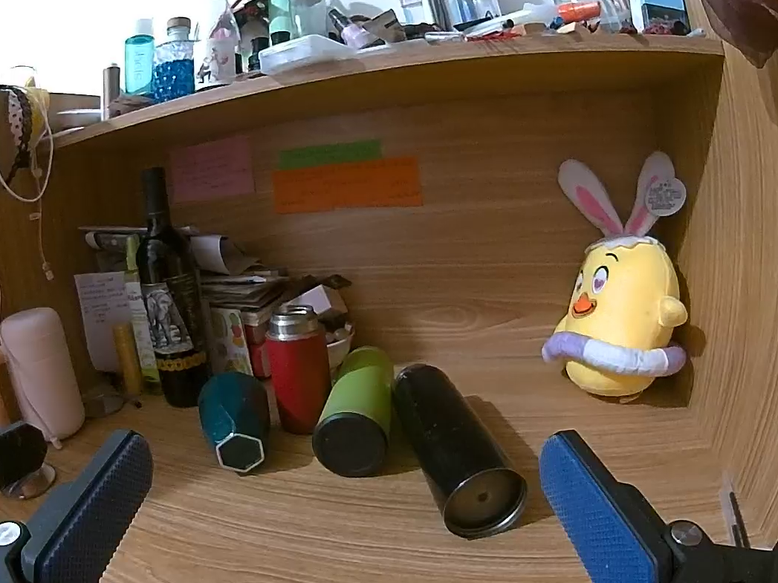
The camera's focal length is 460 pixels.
For a robot that picked up the green cup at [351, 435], which way would it carry it to reach the black tumbler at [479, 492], left or right in the frame? Answer: right
Suppose the fingers open to 2.9 centimetres. Is the green cup narrow enough to slip between them? (yes/no) Answer: No.
